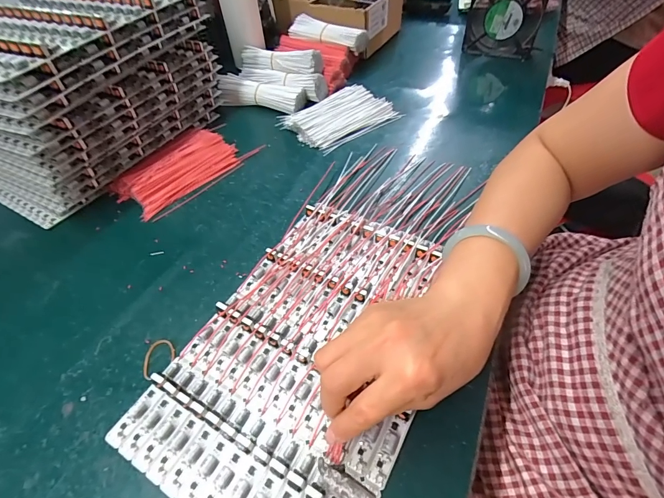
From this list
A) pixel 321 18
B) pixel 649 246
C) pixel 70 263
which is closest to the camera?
pixel 649 246

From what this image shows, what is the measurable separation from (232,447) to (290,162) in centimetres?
35.3

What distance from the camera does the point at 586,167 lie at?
0.991 feet

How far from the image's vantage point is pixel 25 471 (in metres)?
0.25

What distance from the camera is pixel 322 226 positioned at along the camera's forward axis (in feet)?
1.27

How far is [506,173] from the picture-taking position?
0.34 m

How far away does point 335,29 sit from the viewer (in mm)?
641

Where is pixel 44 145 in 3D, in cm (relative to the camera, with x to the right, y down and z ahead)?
(-29.2, -10.5, 35.7)

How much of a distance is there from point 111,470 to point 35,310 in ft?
0.61

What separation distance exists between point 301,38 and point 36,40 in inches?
16.45

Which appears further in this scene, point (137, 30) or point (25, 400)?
point (137, 30)

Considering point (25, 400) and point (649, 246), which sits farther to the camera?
point (25, 400)

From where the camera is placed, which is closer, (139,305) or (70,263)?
(139,305)

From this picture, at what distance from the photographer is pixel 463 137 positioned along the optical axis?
496 mm

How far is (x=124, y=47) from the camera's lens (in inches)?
15.73

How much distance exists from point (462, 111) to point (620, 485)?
0.48 m

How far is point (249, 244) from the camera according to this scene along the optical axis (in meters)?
0.39

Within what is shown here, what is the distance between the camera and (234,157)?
1.622 ft

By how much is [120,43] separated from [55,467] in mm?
404

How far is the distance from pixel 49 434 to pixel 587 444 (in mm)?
420

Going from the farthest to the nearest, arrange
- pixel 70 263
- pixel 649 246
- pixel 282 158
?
pixel 282 158 → pixel 70 263 → pixel 649 246

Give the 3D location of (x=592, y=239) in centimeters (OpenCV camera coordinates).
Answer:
(33.3, -1.2, 44.8)

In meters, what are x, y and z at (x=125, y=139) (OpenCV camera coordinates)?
(-0.263, -0.139, 0.447)
